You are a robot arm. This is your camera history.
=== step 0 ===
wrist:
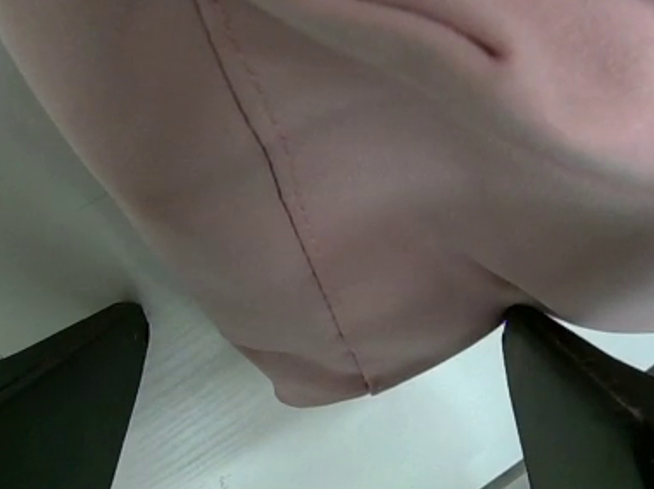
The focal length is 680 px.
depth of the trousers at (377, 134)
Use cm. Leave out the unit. 11.8
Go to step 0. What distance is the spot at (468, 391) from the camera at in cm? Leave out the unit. 22.7
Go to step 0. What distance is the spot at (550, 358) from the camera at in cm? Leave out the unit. 11.2
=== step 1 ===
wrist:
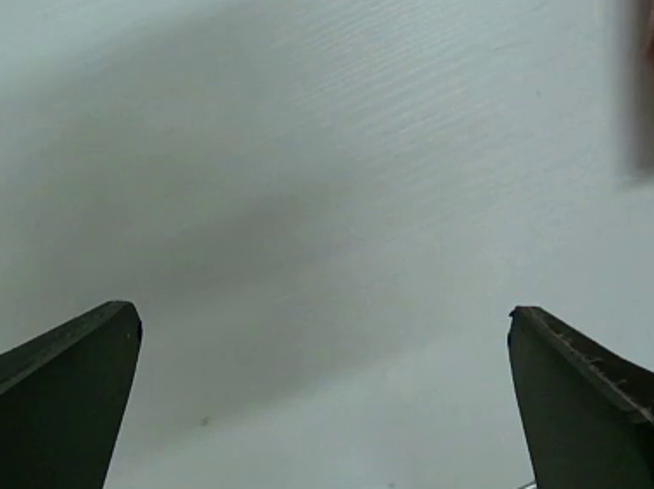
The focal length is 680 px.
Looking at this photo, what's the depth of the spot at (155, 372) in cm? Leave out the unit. 26.8
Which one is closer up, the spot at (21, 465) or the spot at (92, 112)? spot at (21, 465)
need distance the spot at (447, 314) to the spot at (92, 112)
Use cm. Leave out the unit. 16.3
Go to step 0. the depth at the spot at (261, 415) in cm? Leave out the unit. 18.7
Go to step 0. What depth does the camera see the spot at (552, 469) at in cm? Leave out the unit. 11.1
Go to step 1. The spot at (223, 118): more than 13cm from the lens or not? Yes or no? yes
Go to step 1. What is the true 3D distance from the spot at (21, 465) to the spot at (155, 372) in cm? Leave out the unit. 17.0
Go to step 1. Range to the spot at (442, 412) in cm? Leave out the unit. 31.6
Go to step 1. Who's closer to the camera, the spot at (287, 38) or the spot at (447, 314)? spot at (287, 38)
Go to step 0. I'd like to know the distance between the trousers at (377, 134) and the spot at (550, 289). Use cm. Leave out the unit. 5.6
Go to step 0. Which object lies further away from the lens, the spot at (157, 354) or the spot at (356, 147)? spot at (157, 354)
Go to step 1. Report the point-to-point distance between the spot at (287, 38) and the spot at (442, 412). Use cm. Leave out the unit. 18.8
